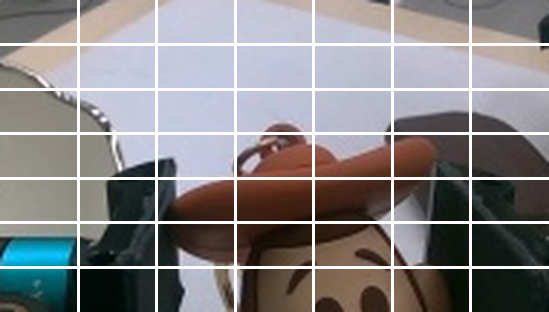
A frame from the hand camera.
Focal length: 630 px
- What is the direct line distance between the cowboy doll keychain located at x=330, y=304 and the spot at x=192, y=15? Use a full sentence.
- The cowboy doll keychain located at x=330, y=304 and the spot at x=192, y=15 sit about 551 mm from each other.
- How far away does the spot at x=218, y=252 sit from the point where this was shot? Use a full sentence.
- From the lens, the spot at x=218, y=252 is about 96 mm away.
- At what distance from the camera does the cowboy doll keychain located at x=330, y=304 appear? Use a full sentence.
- In camera coordinates, the cowboy doll keychain located at x=330, y=304 has a depth of 83 mm.
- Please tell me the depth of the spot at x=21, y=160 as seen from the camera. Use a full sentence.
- From the lens, the spot at x=21, y=160 is about 295 mm away.
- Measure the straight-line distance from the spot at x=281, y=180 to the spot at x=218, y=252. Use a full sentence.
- The vector from the spot at x=281, y=180 to the spot at x=218, y=252 has a length of 17 mm.
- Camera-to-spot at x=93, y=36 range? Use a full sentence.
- The spot at x=93, y=36 has a depth from the camera of 588 mm.
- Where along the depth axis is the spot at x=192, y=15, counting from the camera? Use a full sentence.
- The distance between the camera and the spot at x=192, y=15 comes out to 605 mm.
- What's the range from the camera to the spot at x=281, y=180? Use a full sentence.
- Along the camera's viewing axis, the spot at x=281, y=180 is 87 mm out.
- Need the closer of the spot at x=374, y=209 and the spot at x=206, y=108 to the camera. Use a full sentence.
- Looking at the spot at x=374, y=209 and the spot at x=206, y=108, the camera sits closer to the spot at x=374, y=209.
